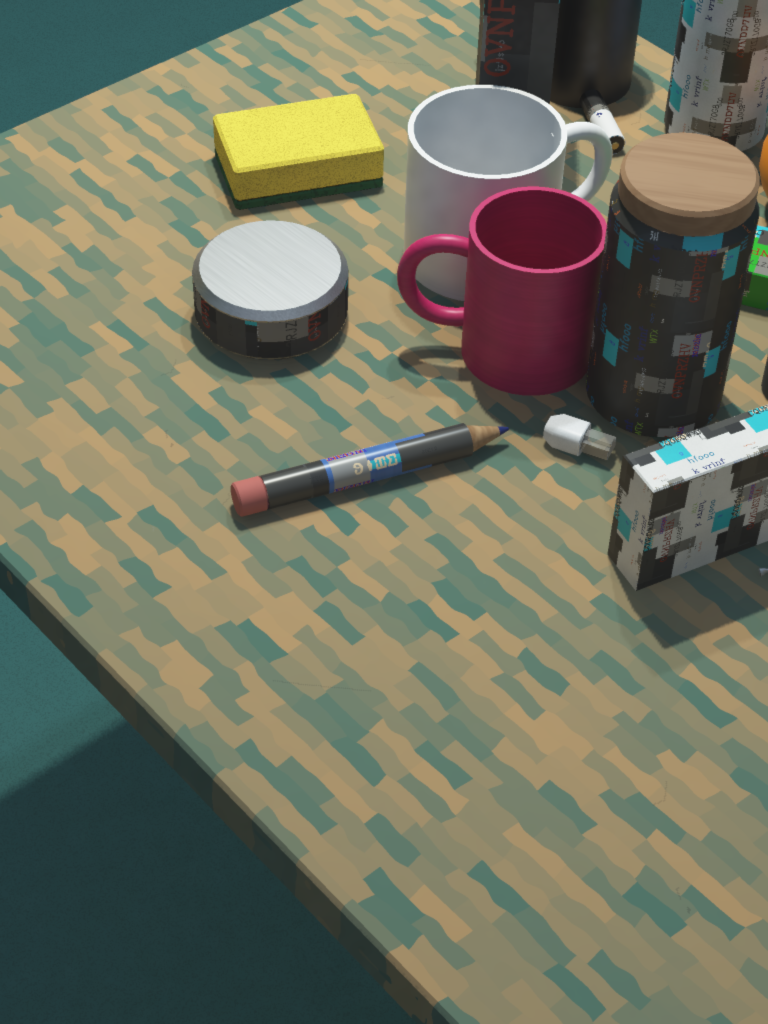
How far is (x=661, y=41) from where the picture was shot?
7.852 ft

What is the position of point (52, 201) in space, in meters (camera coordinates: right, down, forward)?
(-0.196, -0.183, 1.130)

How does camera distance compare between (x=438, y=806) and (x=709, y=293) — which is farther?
(x=709, y=293)

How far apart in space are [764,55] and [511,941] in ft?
1.90

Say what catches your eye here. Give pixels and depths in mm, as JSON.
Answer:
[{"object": "sponge", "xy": [298, 151], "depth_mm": 1119}, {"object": "can", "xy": [270, 290], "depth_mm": 1024}]

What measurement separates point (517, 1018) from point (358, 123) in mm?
576

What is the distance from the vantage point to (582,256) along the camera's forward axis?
1023 mm

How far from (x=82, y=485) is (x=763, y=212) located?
0.45 metres

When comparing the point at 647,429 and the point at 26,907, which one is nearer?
the point at 647,429

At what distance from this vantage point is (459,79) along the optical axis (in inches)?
48.26

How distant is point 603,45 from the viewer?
3.854 ft

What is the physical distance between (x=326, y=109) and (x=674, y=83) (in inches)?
8.32

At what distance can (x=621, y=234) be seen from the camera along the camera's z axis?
3.022 feet

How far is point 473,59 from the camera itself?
1.24m

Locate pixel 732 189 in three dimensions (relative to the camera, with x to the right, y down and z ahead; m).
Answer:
(0.165, -0.153, 0.906)

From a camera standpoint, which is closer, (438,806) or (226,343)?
(438,806)

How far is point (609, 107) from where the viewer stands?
3.963 feet

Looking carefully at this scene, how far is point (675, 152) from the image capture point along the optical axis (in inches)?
36.43
